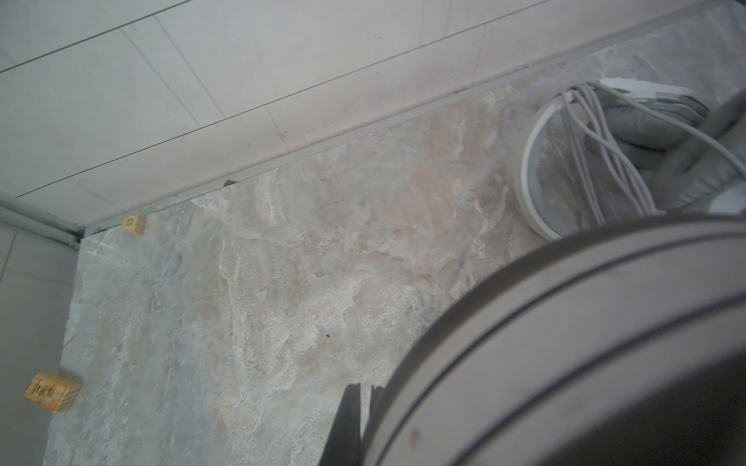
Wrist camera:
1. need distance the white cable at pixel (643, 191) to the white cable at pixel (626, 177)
Roughly 18 millimeters
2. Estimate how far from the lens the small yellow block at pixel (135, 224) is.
Roughly 405 millimeters
